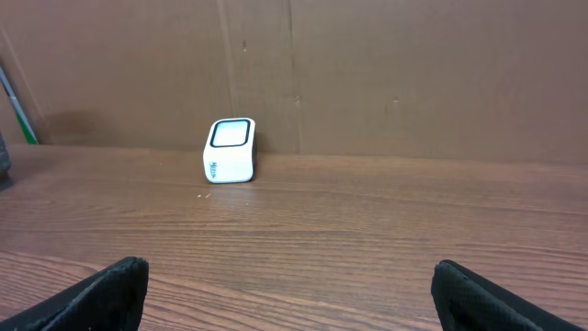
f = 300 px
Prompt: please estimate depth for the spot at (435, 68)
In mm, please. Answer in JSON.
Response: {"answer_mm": 519}

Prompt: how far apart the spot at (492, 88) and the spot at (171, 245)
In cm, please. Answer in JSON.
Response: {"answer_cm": 57.4}

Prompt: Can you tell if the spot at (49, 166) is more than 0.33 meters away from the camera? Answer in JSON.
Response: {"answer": true}

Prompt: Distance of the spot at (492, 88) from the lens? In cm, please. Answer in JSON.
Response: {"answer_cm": 50.8}

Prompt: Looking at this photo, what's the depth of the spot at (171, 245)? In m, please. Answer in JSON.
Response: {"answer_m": 0.405}

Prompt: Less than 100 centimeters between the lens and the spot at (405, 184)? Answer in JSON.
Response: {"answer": true}

